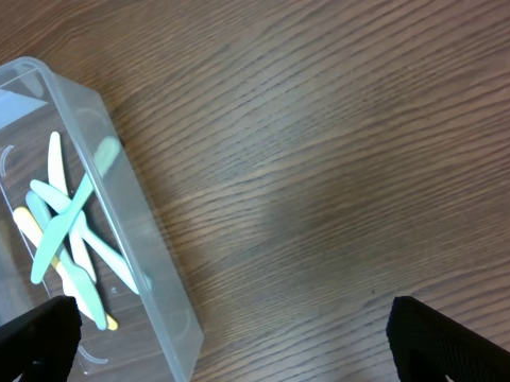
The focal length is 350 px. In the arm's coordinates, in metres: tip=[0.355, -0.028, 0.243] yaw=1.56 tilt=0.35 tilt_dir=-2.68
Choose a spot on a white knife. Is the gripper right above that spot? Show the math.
White knife: pixel (55, 162)
Going straight down, the gripper lands at: (270, 195)
Gap right in the picture ≈ -0.231 m
Gap up in the picture ≈ 0.029 m
Picture right, in the arm's axes = (cos(yaw), sin(yaw)) = (cos(1.56), sin(1.56)) = (0.011, 1.000)
Picture up, in the arm's axes = (-sin(yaw), cos(yaw)) = (-1.000, 0.011)
Move = gap right · picture right + gap up · picture up = -0.231 · (0.011, 1.000) + 0.029 · (-1.000, 0.011) = (-0.032, -0.231) m
New position = tip + move = (0.355, -0.028) + (-0.032, -0.231) = (0.323, -0.259) m
Distance to move = √((-0.032)² + (-0.231)²) = 0.233 m
Lined up (within 0.02 m)? 0.233 ≥ 0.02, so no
